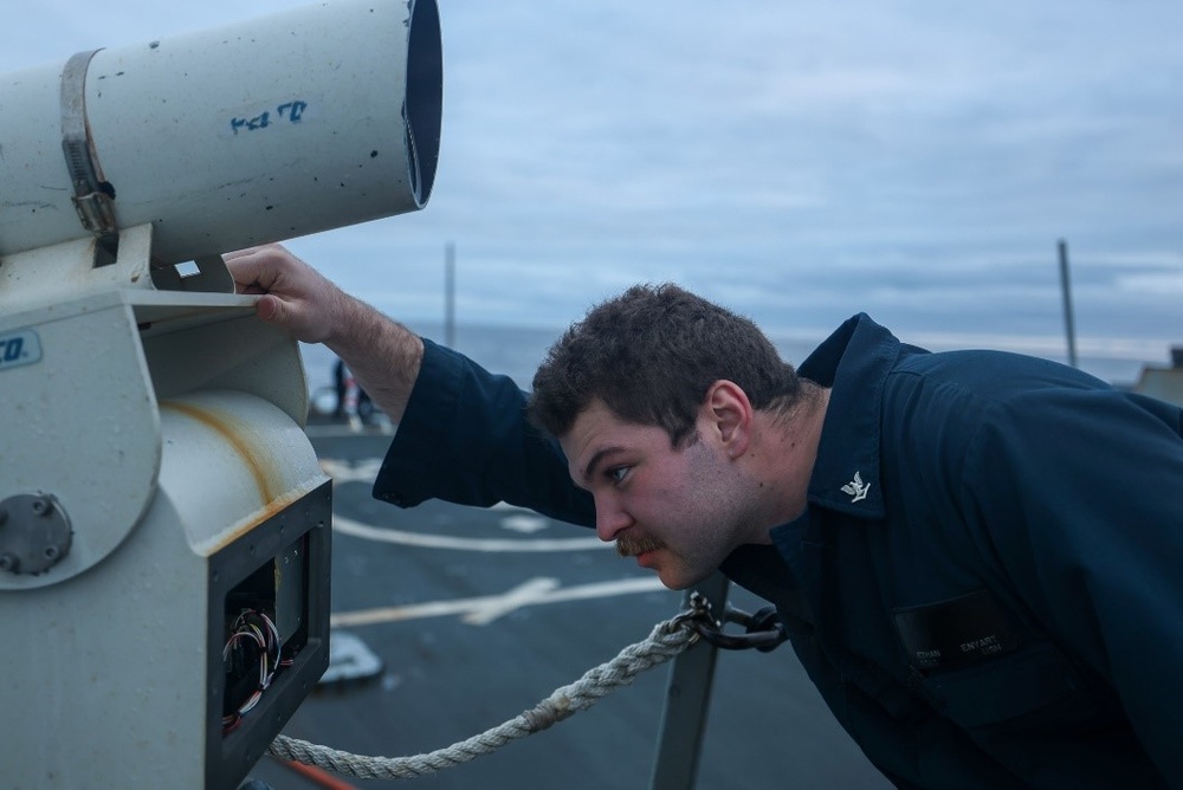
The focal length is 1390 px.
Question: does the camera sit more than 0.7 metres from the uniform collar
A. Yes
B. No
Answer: A

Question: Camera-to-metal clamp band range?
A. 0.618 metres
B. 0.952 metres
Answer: B

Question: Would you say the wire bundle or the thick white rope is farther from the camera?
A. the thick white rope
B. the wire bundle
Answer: A

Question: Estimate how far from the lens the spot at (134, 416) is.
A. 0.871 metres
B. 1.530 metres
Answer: A

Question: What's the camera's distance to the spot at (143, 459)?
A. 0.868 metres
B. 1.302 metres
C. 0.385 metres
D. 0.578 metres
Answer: A

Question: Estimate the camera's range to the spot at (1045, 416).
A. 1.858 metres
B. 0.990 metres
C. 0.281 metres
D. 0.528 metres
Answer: B

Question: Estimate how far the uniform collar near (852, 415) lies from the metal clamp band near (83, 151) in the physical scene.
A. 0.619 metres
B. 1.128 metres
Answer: A

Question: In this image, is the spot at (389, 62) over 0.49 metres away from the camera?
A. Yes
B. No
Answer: A

